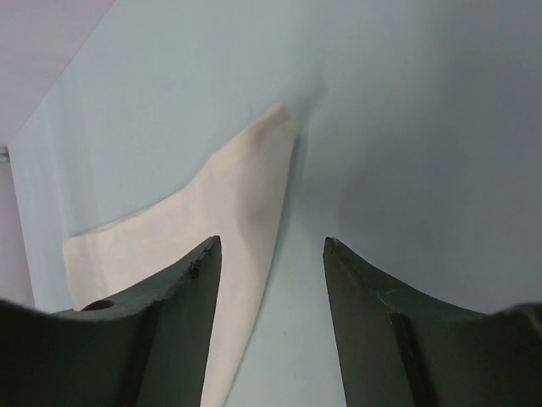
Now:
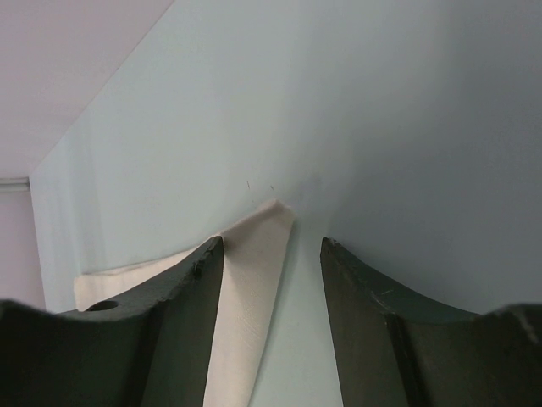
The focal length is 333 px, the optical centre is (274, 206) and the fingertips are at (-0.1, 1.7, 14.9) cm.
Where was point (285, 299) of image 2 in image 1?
[286, 234]
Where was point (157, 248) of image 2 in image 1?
[153, 192]
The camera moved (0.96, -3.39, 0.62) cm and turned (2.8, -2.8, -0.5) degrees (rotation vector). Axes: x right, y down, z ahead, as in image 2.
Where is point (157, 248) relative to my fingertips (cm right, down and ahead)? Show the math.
In image 1: (153, 192)
Lens distortion: small
With the camera's turn undone = (153, 192) rotated by (-2.8, 2.8, 0.5) degrees = (171, 207)
Parallax in y = 207 − 248 = -41 px
Pixels from centre = 207 − 206 = 1 px
Depth = (focal length × move down − pixels from centre × move ahead) ÷ parallax = (333 × (-3.39) − 1 × 0.62) ÷ (-41) = (-1128.87 − 0.62) ÷ (-41) = -1129.49 ÷ (-41) = 27.5 cm
Right of the camera = (x − centre x) × depth ÷ focal length = (157 − 274) × 27.5 ÷ 333 = -9.7 cm
Down from the camera = (y − centre y) × depth ÷ focal length = (248 − 206) × 27.5 ÷ 333 = 3.5 cm
Offset = (right, down, depth) − fingertips = (-9.7, 3.5, 27.5) − (-0.1, 1.7, 14.9) = (-9.6, 1.8, 12.6) cm
Would closing now pinch that exact spot? no
